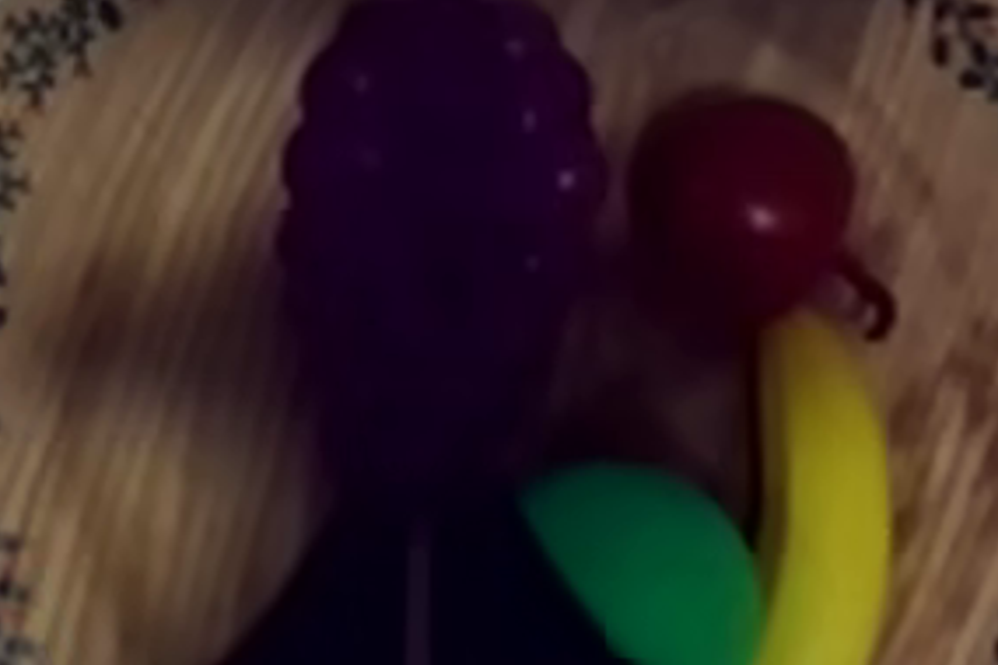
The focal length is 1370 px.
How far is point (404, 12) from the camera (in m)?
0.27
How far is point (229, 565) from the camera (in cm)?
29.3
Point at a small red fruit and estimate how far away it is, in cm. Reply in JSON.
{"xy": [744, 166], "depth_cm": 27.3}
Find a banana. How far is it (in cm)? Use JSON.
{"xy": [824, 540], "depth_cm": 27.4}
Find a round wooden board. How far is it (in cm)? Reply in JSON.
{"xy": [89, 470], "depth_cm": 28.8}
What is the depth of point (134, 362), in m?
0.29
